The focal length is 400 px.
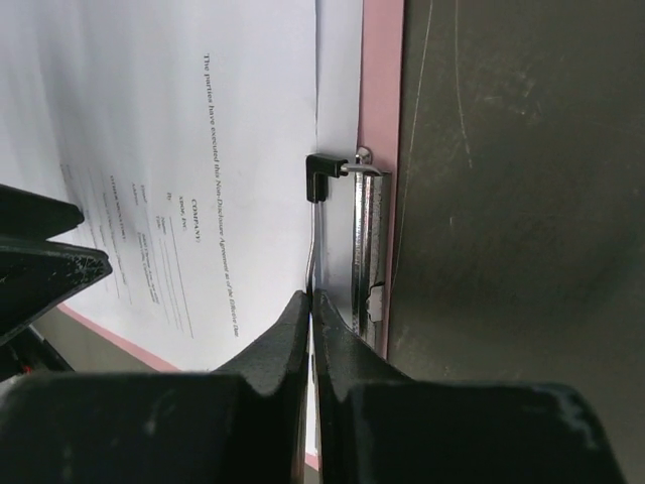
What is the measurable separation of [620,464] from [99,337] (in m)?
0.319

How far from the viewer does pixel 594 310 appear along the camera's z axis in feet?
0.330

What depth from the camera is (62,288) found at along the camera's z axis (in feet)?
0.607

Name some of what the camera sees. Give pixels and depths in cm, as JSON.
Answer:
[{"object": "pink clipboard", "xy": [381, 101], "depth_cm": 11.3}, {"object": "metal clip", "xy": [369, 227], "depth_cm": 12.1}]

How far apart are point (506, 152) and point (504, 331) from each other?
5.2 cm

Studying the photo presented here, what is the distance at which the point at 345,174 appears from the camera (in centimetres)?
12.2

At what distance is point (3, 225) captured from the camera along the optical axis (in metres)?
0.219

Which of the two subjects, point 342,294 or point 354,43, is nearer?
point 354,43

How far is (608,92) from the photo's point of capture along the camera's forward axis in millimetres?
84

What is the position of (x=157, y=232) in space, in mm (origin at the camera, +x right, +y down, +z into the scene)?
(-85, -7, 202)

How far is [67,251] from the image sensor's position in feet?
0.595

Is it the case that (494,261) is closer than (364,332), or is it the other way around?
(494,261)

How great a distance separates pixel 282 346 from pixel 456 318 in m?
0.060

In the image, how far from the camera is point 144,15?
0.506 feet

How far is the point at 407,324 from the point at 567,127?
0.075 m

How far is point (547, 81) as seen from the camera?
3.54 inches

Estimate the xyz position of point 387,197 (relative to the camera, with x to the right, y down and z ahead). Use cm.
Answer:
(2.0, -1.5, 12.0)

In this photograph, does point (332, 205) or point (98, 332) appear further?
point (98, 332)
